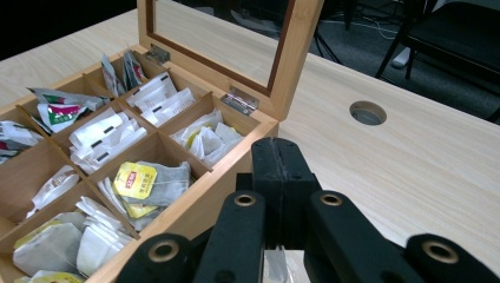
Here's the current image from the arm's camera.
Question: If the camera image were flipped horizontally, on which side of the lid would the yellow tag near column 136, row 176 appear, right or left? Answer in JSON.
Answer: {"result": "right"}

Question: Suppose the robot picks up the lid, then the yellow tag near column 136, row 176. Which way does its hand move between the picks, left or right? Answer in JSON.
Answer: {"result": "left"}

